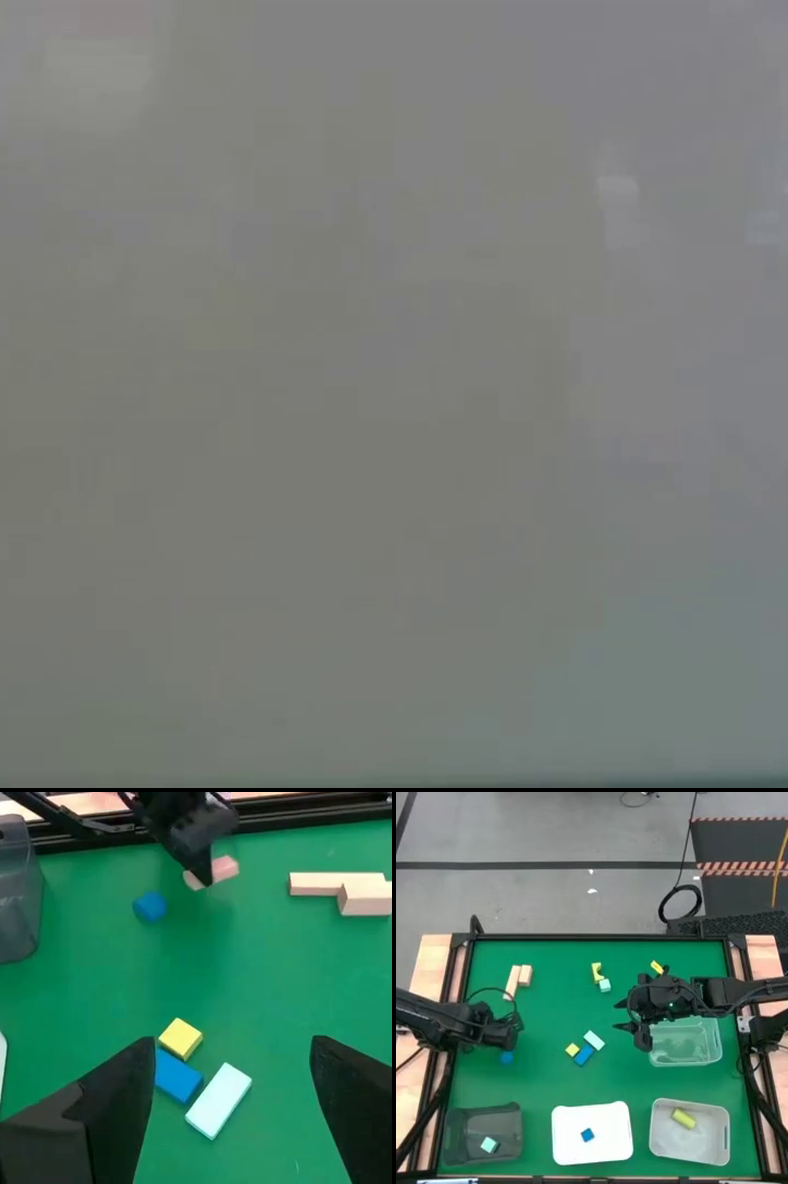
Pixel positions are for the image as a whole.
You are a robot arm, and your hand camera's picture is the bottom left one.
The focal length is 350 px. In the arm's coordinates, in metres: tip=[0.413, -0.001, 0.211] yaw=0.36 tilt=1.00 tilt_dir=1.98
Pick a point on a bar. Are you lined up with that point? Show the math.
Bar: at (218, 871)
Spot straight below the gripper: (231, 1171)
Error right in the image ≈ -0.001 m
Error up in the image ≈ 0.322 m
Image right, in the arm's axes = (cos(yaw), sin(yaw)) = (cos(0.36), sin(0.36)) = (0.936, 0.352)
Image up, in the arm's axes = (-sin(yaw), cos(yaw)) = (-0.352, 0.936)
Move = error right × image right + error up × image up = -0.001 × (0.936, 0.352) + 0.322 × (-0.352, 0.936) = (-0.114, 0.301) m
Target = tip + move = (0.413, -0.001) + (-0.114, 0.301) = (0.299, 0.300) m
Distance to move = √((-0.114)² + 0.301²) = 0.322 m
Lined up (within 0.02 m)? 0.322 ≥ 0.02, so no
